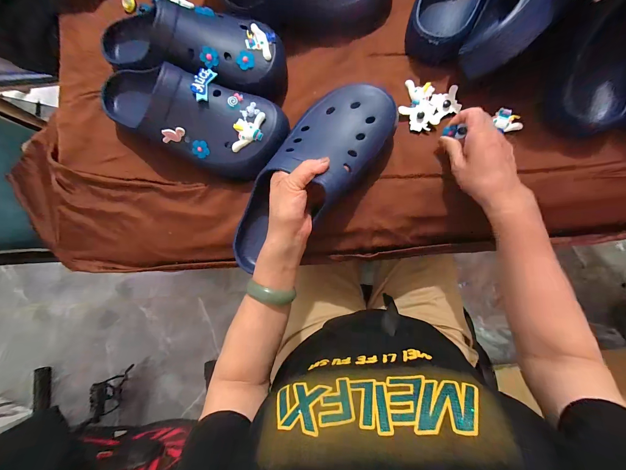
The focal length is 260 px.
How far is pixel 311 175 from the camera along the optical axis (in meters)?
0.304

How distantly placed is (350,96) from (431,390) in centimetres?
34.6

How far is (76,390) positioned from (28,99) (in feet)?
4.640

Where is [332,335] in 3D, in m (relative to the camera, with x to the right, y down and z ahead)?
(0.033, 0.173, 0.453)

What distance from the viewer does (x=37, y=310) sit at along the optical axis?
1.198 metres

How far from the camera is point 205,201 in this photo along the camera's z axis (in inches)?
16.73

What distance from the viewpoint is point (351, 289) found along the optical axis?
1.568ft

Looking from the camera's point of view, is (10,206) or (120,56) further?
(10,206)

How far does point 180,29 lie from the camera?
35.5 centimetres

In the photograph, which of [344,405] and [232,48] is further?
[232,48]

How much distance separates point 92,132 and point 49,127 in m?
0.124

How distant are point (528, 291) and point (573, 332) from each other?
5.6cm

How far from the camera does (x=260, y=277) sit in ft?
1.076

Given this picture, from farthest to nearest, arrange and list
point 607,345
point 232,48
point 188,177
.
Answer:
1. point 607,345
2. point 188,177
3. point 232,48

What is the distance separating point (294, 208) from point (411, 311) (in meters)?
0.301

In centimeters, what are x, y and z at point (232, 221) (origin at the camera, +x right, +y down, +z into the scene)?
(-13.0, -2.1, 42.2)

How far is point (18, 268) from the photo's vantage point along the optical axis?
126.6 centimetres

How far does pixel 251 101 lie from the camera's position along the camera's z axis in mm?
367

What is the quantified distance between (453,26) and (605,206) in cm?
34.6

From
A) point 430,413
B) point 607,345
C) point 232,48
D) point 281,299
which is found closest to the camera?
point 430,413

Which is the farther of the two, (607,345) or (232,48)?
(607,345)

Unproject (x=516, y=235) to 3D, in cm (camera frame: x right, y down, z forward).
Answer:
(23.8, 0.0, 30.8)

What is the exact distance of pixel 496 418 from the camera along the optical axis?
210 mm
